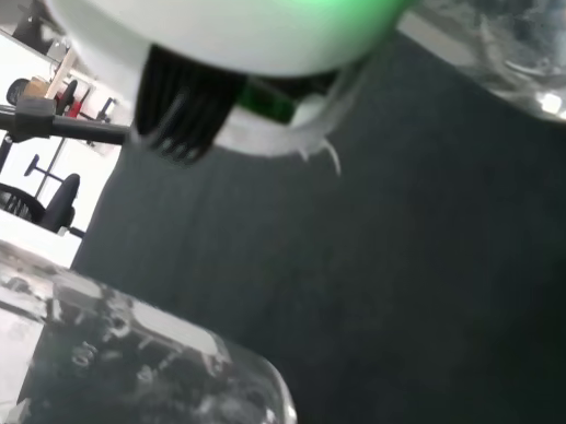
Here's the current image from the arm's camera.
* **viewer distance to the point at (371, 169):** 0.169 metres.
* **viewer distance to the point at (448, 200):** 0.136 metres.
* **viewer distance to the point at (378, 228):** 0.153 metres.
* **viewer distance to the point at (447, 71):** 0.160 metres.
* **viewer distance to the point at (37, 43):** 5.649 metres.
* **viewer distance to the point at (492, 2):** 0.100 metres.
